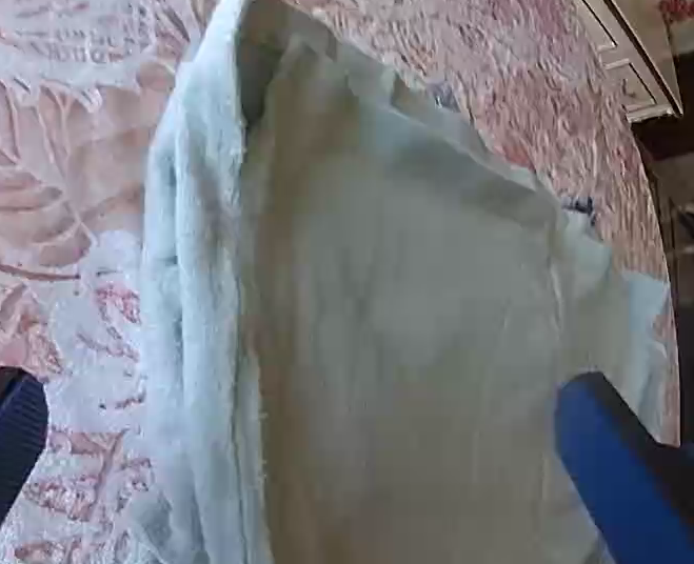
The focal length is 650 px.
**Question:** How far away does pixel (504,436) sit from the point where this was shot, in meters?
**Answer:** 0.278 m

**Question:** Which of the two, pixel (595,450) or pixel (453,99), is further from the camera?
**Answer:** pixel (453,99)

**Question:** How much larger is the depth of pixel (318,95) than that of pixel (68,530), in meters?
**Answer:** 0.058 m

**Question:** How much distance separates the camera from pixel (1,208), in meters?
**Answer:** 0.140 m

**Question:** How far into the scene is pixel (539,395), counting from the camera, in meters?
**Answer:** 0.304 m

